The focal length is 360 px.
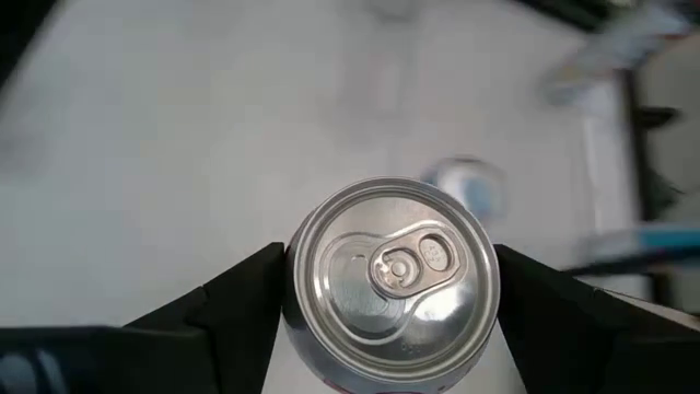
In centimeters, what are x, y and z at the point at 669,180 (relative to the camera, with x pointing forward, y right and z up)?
(54.9, 49.4, 2.9)

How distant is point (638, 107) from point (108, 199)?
767 mm

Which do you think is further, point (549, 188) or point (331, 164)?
point (549, 188)

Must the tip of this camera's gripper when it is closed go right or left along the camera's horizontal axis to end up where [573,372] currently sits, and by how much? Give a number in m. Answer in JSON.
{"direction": "right", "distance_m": 0.032}

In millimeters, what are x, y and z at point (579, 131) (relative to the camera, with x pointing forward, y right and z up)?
(548, 351, 104)

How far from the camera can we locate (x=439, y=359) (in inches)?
3.41

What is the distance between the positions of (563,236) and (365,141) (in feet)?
0.904

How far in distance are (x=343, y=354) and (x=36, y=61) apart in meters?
0.405

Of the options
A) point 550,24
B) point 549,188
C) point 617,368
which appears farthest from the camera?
point 550,24

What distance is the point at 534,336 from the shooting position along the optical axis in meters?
0.080

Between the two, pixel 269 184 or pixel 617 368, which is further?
pixel 269 184

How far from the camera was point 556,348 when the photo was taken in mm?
74

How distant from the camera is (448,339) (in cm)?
8.9

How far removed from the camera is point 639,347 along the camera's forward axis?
5.5 centimetres

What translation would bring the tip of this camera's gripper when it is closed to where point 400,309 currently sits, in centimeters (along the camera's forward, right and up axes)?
(-1.9, 0.1, -1.0)

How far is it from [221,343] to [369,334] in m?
0.037

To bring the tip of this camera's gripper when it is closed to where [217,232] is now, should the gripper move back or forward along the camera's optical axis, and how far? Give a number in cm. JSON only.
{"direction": "forward", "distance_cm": 21.2}

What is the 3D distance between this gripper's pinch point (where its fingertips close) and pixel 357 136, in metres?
0.314

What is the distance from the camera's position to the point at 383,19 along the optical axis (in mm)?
489

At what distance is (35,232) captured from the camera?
275 millimetres

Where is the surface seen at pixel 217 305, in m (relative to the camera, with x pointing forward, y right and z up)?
(0.066, -0.026, -0.020)

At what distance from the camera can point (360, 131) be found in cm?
41.4

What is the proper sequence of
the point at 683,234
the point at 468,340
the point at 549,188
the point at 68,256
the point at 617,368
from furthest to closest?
the point at 549,188 → the point at 683,234 → the point at 68,256 → the point at 468,340 → the point at 617,368

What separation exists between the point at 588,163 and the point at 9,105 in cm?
68.8

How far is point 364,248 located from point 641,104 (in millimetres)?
724

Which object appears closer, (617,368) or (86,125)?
(617,368)

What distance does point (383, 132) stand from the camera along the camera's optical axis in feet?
1.391
